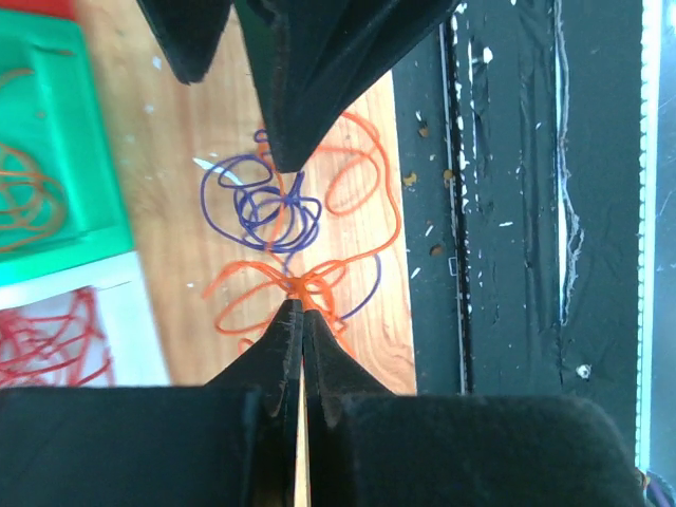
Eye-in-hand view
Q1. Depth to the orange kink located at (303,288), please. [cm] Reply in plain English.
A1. The camera sees the orange kink located at (303,288) at a depth of 29.0 cm.

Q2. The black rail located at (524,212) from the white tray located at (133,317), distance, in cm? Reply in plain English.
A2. distance from the black rail located at (524,212) to the white tray located at (133,317) is roughly 24.9 cm

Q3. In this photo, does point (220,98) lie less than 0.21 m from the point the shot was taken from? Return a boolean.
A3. False

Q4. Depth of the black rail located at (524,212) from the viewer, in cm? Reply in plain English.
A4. The camera is separated from the black rail located at (524,212) by 30.5 cm.

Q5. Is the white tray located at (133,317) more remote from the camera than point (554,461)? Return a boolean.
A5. True

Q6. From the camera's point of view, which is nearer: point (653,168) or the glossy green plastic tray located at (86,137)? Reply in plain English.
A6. Comparing point (653,168) and the glossy green plastic tray located at (86,137), the smaller distance from the camera belongs to the glossy green plastic tray located at (86,137).

